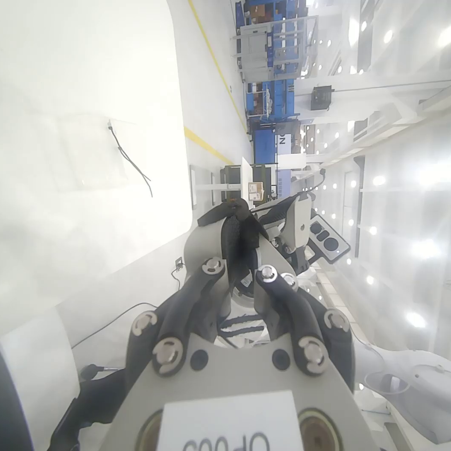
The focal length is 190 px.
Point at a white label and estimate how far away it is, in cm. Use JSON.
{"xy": [229, 422], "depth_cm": 4.6}
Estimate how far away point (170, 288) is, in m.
1.716
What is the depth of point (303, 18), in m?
4.050
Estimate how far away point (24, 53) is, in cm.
20.0
